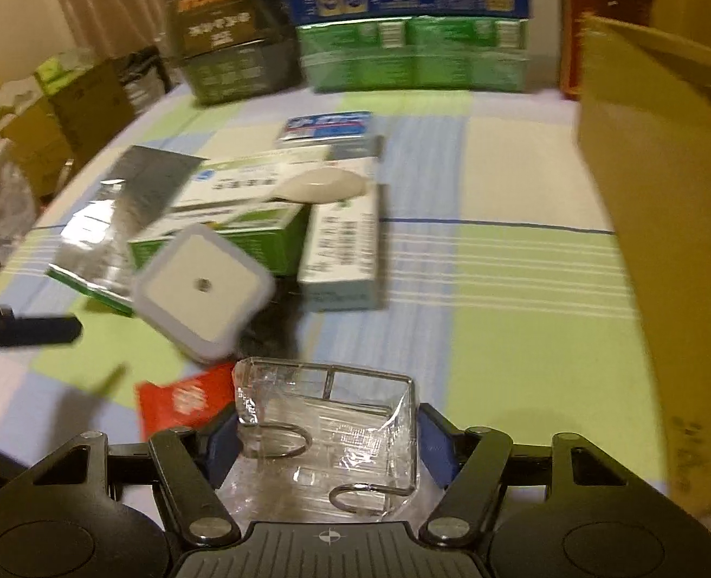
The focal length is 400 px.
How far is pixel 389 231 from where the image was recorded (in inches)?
10.71

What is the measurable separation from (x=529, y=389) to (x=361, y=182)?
0.163 m

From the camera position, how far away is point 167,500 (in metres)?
0.059

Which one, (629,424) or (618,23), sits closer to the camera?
(629,424)

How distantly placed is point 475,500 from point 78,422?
9.27 inches

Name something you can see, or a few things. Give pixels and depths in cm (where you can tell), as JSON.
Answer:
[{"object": "clear plastic pack", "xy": [330, 438]}, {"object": "cardboard box", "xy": [672, 243], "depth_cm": 15.3}]

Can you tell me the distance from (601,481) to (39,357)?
337 mm

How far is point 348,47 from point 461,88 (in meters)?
0.138

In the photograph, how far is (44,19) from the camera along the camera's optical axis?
1.145 metres

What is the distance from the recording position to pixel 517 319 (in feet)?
0.689

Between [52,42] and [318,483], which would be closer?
[318,483]

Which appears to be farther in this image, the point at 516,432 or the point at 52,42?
the point at 52,42

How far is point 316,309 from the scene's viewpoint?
0.229 metres

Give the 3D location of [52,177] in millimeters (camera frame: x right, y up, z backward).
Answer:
(-890, 350, -929)

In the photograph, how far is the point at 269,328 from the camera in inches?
8.52

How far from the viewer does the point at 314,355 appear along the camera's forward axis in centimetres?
21.2

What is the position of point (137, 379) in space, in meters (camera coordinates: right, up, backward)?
(-0.130, -0.053, -0.214)

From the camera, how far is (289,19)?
0.423 m
